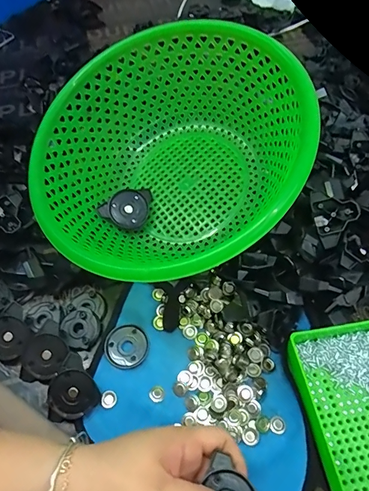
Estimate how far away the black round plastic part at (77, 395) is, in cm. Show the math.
Edges: (47, 395), (101, 395)
Real size ~ 4.9 cm
Size in pixels = 101 - 47 = 54 px
Focal length ~ 360 px
Depth = focal length * real size / size in pixels = 360 * 4.9 / 54 = 32.7 cm
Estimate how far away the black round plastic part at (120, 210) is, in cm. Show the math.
Edges: (96, 209), (150, 209)
Real size ~ 5.9 cm
Size in pixels = 150 - 96 = 54 px
Depth = focal length * real size / size in pixels = 360 * 5.9 / 54 = 39.3 cm
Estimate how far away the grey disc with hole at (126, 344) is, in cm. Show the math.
Edges: (126, 325), (126, 369)
Real size ~ 4.4 cm
Size in pixels = 369 - 325 = 44 px
Depth = focal length * real size / size in pixels = 360 * 4.4 / 44 = 36.0 cm
